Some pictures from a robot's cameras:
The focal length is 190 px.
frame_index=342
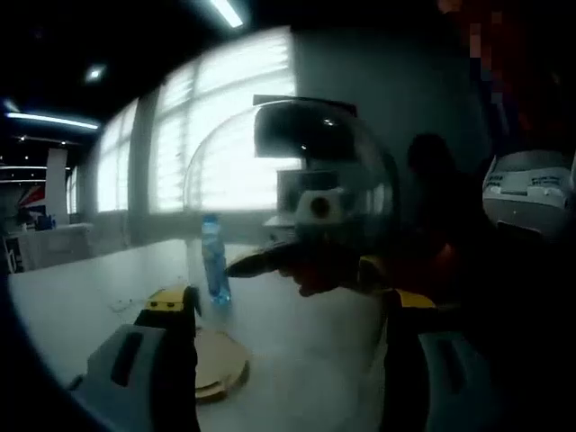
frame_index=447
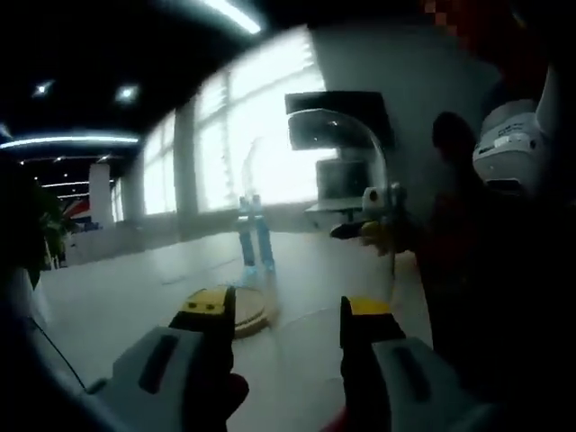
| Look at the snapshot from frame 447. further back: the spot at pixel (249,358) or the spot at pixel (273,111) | spot at pixel (273,111) |
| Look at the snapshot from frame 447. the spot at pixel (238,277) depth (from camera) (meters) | 0.5 |
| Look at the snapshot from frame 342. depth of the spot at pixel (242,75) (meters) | 1.4 |
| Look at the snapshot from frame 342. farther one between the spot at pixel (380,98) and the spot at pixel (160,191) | spot at pixel (160,191) |
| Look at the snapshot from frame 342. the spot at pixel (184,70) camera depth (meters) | 1.6 |
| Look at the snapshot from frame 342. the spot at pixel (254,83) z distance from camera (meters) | 1.3 |
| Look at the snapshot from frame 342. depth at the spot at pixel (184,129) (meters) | 1.5 |
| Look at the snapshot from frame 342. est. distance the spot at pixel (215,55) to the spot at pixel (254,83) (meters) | 0.8 |
